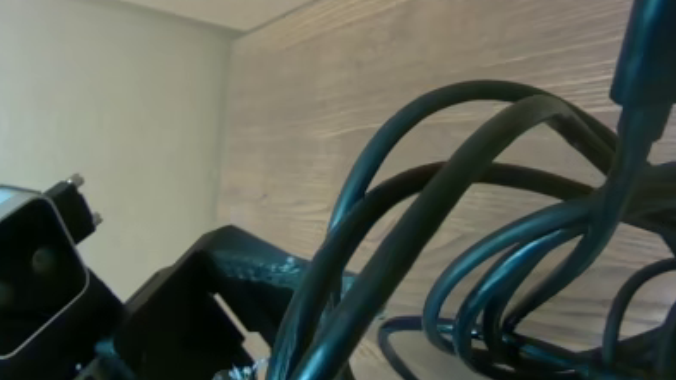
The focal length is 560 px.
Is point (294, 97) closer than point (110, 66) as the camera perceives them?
Yes

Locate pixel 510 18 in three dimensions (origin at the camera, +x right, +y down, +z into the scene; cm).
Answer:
(12.7, -12.9, 43.3)

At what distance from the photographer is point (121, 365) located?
193 mm

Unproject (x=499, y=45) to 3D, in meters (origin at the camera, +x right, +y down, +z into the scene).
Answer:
(0.122, -0.110, 0.441)

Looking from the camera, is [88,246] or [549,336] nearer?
[549,336]

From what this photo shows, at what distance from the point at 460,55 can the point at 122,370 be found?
37.8 cm

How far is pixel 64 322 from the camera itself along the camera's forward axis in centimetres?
18.4

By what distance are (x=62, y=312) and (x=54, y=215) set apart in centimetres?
3.4

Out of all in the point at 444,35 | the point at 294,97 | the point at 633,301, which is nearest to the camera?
the point at 633,301

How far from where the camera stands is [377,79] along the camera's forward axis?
1.888 feet

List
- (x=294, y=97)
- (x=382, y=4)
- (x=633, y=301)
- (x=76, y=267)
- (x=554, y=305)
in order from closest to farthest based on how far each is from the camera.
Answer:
(x=76, y=267)
(x=633, y=301)
(x=554, y=305)
(x=382, y=4)
(x=294, y=97)

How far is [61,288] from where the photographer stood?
182 mm

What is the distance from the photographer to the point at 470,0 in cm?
47.1

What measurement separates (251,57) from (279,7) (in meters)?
0.14

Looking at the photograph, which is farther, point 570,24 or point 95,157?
point 95,157

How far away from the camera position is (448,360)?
1.504ft

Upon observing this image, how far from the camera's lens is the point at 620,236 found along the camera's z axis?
346mm

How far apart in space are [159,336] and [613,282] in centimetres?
27.1

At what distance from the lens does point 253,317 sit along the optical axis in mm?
226

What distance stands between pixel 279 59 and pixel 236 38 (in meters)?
0.20

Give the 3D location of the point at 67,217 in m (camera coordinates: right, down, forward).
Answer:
(-0.095, 0.010, 0.187)

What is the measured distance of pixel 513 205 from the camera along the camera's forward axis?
0.41 metres

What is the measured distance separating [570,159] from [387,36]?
248 millimetres
